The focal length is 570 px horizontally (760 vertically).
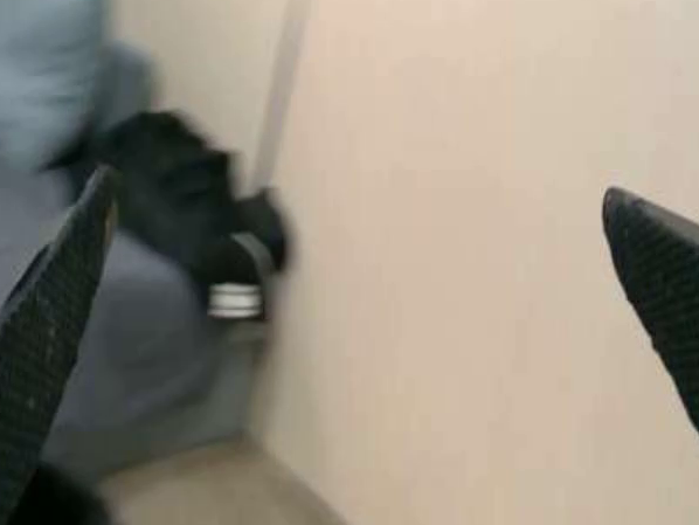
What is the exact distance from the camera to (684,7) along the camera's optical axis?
0.788 metres

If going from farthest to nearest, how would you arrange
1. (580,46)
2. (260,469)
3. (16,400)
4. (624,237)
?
(260,469) > (580,46) > (624,237) > (16,400)

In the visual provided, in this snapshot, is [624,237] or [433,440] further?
[433,440]

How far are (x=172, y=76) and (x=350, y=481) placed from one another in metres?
0.848

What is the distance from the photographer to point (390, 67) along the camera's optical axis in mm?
1047

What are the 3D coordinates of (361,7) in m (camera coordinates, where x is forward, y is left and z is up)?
(1.088, -0.022, 0.366)

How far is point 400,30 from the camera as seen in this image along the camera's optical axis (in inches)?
40.86

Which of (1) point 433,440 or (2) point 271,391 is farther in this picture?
(2) point 271,391

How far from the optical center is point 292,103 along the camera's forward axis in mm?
1179

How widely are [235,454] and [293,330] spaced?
22.2 cm

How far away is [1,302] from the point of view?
3.32 inches

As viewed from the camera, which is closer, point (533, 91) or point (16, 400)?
point (16, 400)

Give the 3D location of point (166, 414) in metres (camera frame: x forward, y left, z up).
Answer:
(1.011, 0.323, -0.200)

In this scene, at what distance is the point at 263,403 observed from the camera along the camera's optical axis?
1.217 meters

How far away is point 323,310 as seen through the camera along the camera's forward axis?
112.8 cm

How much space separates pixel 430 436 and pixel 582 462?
0.242 metres

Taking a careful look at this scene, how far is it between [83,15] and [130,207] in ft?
1.382

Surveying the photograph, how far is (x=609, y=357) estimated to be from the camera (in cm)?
84.1

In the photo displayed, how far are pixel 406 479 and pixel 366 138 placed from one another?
464 millimetres

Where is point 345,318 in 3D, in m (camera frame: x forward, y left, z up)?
(1.100, 0.010, -0.079)

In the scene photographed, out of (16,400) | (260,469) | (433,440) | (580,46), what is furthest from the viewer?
(260,469)

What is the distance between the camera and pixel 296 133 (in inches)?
46.11

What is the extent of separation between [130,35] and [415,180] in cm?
93.1
